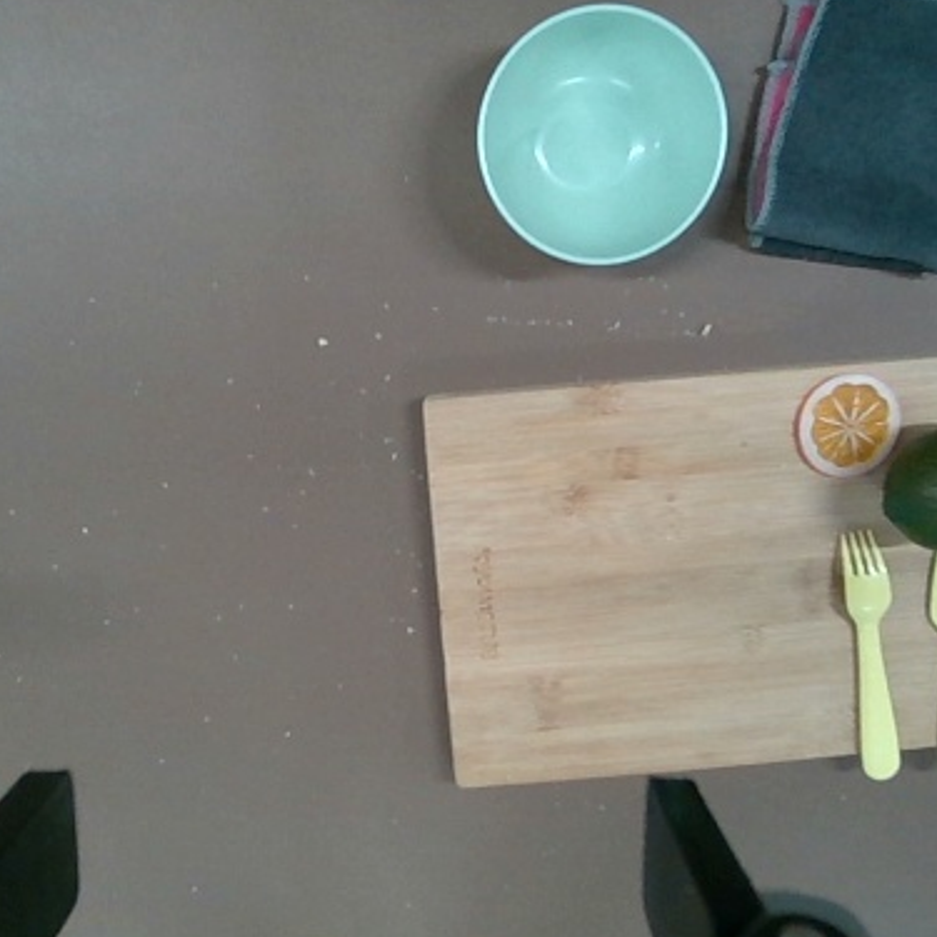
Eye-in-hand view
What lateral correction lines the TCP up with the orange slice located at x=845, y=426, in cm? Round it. right 24
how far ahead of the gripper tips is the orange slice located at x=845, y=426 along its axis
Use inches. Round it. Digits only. 15
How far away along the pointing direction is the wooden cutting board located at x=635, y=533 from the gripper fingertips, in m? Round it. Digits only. 0.38
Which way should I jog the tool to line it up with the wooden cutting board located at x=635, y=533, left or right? right
